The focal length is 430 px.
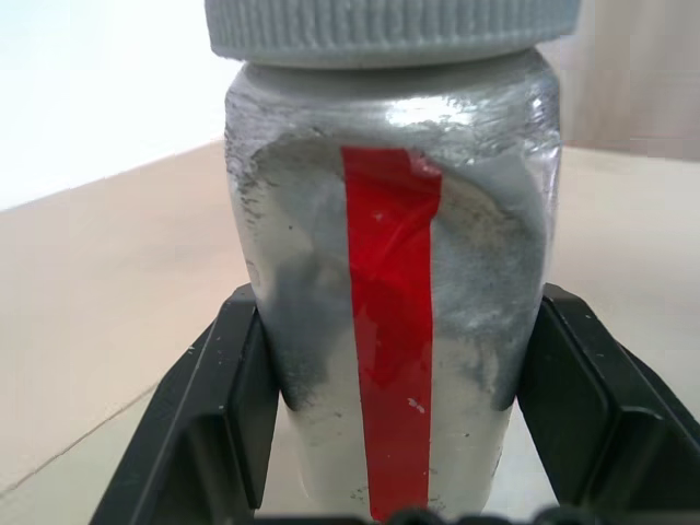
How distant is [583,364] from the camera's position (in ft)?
0.21

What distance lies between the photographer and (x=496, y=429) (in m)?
0.08

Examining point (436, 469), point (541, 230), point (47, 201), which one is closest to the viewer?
point (541, 230)

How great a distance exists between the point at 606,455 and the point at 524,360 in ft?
0.07

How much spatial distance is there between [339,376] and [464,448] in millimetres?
30

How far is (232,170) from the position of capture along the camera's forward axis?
0.06 m

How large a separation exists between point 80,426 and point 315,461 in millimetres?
201

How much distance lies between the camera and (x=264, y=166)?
59 mm

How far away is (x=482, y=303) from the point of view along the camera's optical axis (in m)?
0.06

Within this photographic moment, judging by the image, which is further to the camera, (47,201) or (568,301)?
(47,201)

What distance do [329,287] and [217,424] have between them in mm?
25

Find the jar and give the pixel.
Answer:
[395,328]

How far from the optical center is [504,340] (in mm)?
69

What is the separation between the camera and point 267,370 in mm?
78

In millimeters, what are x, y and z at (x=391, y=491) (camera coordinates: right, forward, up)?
(8, 85, -45)

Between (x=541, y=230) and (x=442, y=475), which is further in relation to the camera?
(x=442, y=475)

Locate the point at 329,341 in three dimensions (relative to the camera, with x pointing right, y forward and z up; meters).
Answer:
(-0.003, 0.067, -0.012)

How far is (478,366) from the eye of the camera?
0.07 m
